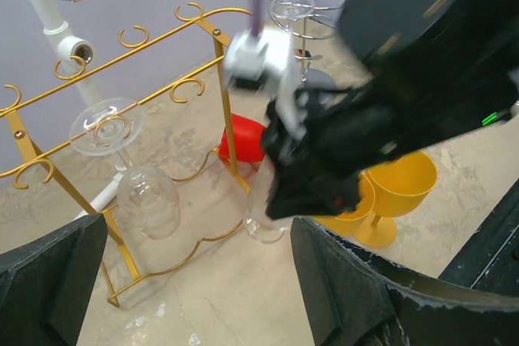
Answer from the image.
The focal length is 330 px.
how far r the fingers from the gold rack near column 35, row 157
Roughly 21.0 cm.

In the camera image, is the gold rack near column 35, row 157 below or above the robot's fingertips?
Above.

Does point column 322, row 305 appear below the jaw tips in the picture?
Yes.

